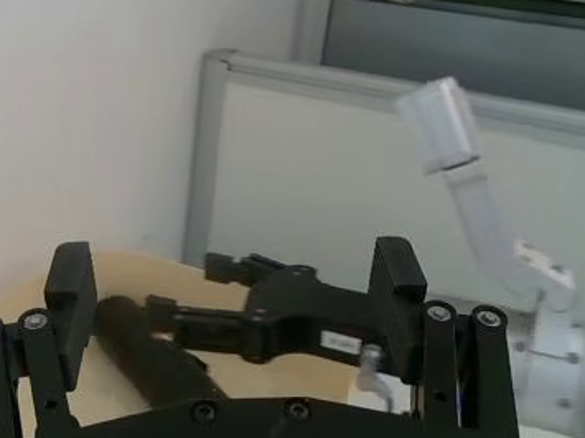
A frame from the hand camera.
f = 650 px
Query: I need to know if the spot at (251, 425) is closer than 270mm to the camera. (yes/no)
Result: yes
Query: Is the spot at (430, 203) set back farther from the camera than the spot at (86, 5)? (yes/no)
Result: yes
Query: Please determine how far apart the spot at (86, 5) and the spot at (83, 69) are. Report lengths in mm.
Result: approx. 56mm
Query: Which sits further from the lens, the spot at (341, 88) or the spot at (477, 83)?
Result: the spot at (477, 83)
